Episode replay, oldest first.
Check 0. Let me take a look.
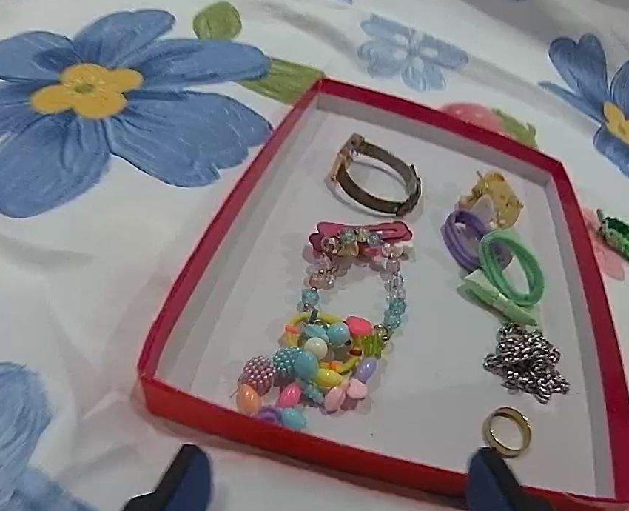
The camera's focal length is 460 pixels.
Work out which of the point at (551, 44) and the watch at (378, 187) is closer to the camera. The watch at (378, 187).
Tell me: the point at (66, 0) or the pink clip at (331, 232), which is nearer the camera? The pink clip at (331, 232).
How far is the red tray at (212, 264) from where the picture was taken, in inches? 8.2 inches.
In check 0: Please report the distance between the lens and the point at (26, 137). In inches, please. 9.8 inches.
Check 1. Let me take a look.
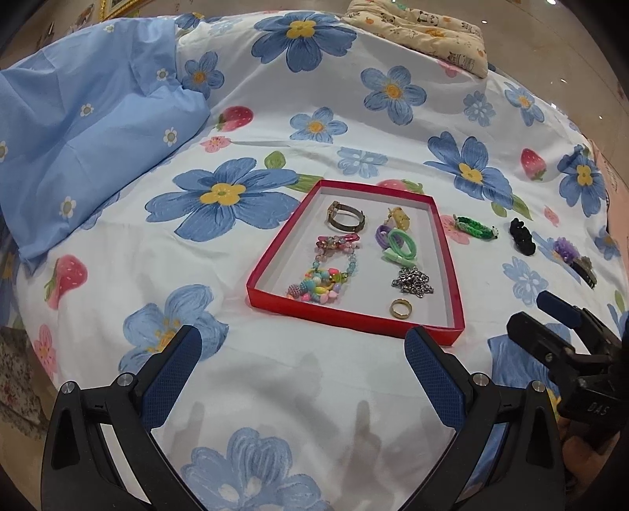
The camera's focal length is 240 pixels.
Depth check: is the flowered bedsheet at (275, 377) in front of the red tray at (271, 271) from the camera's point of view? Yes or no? Yes.
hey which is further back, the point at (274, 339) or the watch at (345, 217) The watch at (345, 217).
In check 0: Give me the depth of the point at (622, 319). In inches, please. 10.3 inches.
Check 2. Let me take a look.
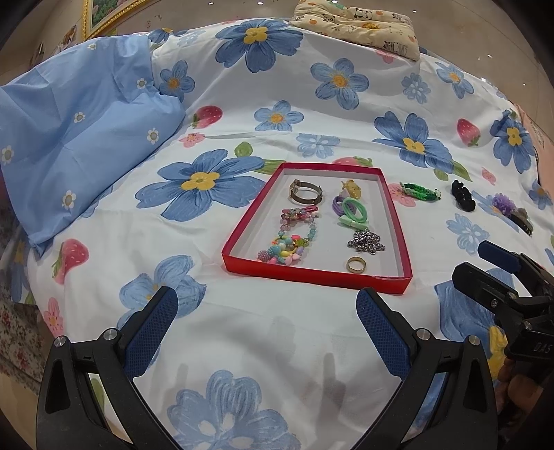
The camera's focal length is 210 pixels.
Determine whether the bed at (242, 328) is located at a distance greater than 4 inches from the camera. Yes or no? Yes.
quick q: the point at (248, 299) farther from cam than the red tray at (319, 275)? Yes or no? No.
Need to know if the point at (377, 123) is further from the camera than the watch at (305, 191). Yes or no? Yes.
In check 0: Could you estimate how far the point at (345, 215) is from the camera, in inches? 10.4 inches.
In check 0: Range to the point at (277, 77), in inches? 14.0 inches.
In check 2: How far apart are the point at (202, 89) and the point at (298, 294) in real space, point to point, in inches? 28.0 inches.
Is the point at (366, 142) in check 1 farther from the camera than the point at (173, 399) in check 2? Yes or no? Yes.
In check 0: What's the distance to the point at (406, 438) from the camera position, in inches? 6.8 inches.
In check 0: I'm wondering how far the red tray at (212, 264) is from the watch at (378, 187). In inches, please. 5.3 inches.
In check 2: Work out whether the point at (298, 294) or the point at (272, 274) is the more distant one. The point at (272, 274).
